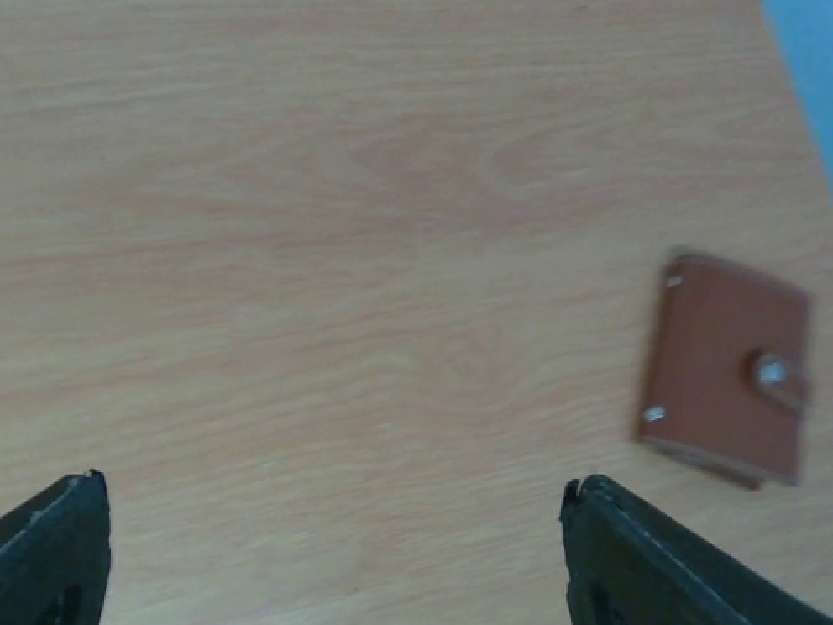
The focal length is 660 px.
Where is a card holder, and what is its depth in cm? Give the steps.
Position in the image: (726, 368)
Edges: (713, 471), (748, 268)
Span in pixels = √((748 − 713)² + (471 − 268)²) = 206 px
True span ≈ 11.1 cm
Depth = focal length × true span ÷ span in pixels = 660 × 11.1 ÷ 206 = 35.6 cm
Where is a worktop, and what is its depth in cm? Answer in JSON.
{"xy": [303, 133], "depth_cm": 35.5}
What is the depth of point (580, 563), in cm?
8.8
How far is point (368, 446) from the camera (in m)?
0.313
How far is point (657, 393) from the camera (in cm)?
33.1
